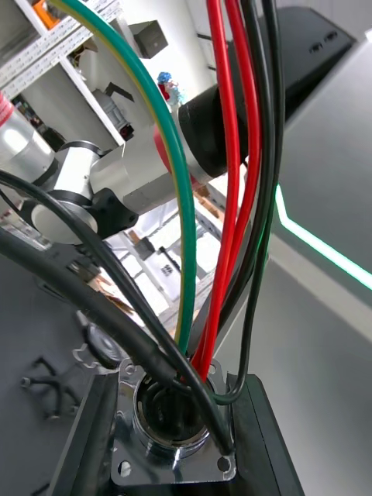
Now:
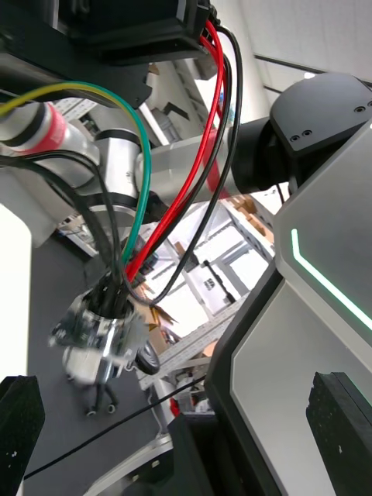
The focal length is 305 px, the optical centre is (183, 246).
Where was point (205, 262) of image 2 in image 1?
[161, 248]
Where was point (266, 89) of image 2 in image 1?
[210, 69]
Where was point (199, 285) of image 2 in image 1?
[156, 272]
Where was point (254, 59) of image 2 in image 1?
[197, 38]
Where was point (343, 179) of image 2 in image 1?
[337, 113]
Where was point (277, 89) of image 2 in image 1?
hidden
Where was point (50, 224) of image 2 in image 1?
out of view
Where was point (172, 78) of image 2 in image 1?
[112, 56]
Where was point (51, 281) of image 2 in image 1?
out of view
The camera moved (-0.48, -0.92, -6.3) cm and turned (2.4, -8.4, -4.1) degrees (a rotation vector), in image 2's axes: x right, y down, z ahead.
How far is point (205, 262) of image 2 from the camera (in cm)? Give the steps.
In image 1: (161, 248)
Lens distortion: small
With the camera's turn undone = (161, 248) rotated by (-2.4, 8.4, 4.1) degrees = (205, 261)
Disparity in y = 261 − 262 = -1 px, too small to triangulate
Depth ≈ 379.8 cm
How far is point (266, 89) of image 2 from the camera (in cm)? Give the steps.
In image 1: (210, 69)
Lens distortion: small
With the camera's turn undone = (210, 69) rotated by (-2.4, 8.4, 4.1) degrees = (267, 85)
Disparity in y = 85 − 89 = -4 px, too small to triangulate
Depth ≈ 351.8 cm
